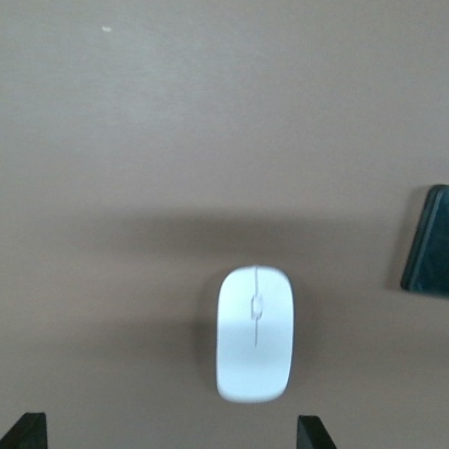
From the camera's view, which way should the gripper move to get away from the mouse at (x=254, y=334): right or left?
A. left B. right
Answer: A
From the camera's view, which way, right or left, would the gripper need to slide to meet the mouse at (x=254, y=334)?
A. right B. left
Answer: A
